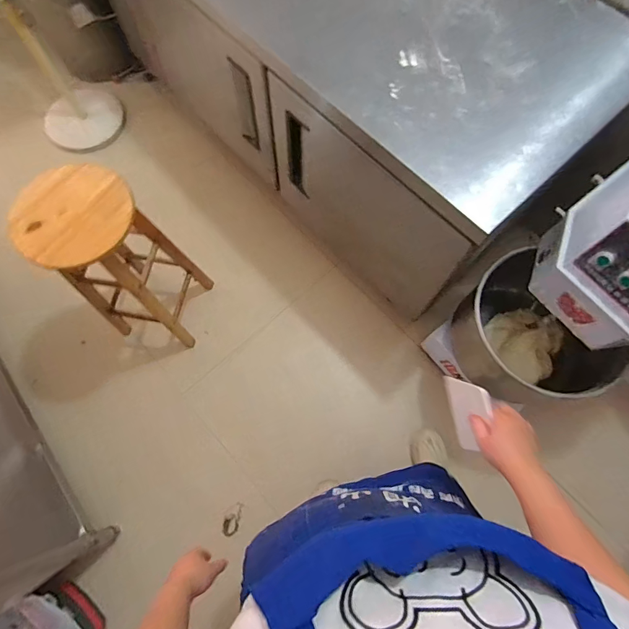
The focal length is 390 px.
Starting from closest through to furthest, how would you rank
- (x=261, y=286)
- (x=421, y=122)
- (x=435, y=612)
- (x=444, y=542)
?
(x=435, y=612) < (x=444, y=542) < (x=421, y=122) < (x=261, y=286)

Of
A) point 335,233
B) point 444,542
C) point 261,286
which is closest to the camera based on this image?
point 444,542

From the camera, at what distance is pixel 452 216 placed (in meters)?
0.876

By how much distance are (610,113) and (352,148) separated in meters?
0.631

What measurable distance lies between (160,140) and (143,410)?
1280 millimetres

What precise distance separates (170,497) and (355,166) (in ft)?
4.114

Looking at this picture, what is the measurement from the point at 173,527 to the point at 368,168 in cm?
131.1

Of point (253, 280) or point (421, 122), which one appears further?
point (253, 280)

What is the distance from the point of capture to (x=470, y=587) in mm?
256

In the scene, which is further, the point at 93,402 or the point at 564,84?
the point at 93,402

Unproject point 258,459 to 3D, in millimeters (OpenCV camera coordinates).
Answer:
(-207, 534, 1458)

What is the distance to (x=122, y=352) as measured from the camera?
1.544 metres

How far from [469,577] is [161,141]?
2.114 m

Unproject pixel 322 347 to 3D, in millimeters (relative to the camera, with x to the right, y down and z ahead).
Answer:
(31, 135, 1604)

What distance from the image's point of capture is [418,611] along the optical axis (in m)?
0.240

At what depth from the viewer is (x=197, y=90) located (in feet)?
4.939

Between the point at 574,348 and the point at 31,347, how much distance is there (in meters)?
1.903

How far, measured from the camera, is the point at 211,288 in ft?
5.266

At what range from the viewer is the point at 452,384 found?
709 millimetres

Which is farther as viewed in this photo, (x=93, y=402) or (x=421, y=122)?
(x=93, y=402)

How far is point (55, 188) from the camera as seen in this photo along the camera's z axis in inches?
36.21

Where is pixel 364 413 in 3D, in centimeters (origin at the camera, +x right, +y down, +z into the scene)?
(19.6, 38.4, 153.3)

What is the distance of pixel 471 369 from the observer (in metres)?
1.259
